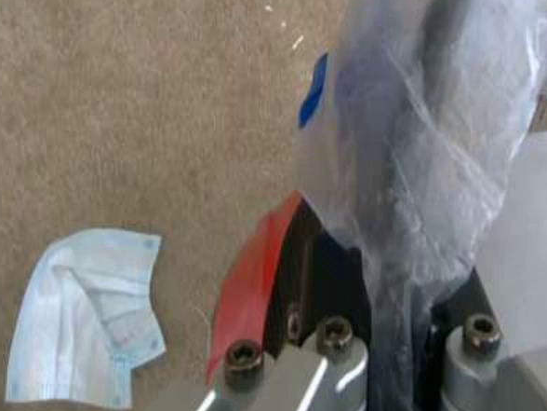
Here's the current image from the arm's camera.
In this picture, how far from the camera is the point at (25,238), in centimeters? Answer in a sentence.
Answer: Relative to the camera, the point at (25,238) sits at a depth of 40.5 centimeters.
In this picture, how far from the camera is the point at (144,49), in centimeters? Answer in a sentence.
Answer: Relative to the camera, the point at (144,49) sits at a depth of 45.2 centimeters.
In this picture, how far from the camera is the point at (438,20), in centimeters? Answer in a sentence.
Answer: Relative to the camera, the point at (438,20) sits at a depth of 9.1 centimeters.
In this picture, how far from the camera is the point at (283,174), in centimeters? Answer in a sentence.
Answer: Relative to the camera, the point at (283,174) sits at a depth of 47.5 centimeters.
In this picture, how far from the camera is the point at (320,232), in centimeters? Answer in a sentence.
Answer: Relative to the camera, the point at (320,232) sits at a depth of 11.2 centimeters.
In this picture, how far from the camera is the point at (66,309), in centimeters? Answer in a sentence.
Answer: Relative to the camera, the point at (66,309) sits at a depth of 37.6 centimeters.
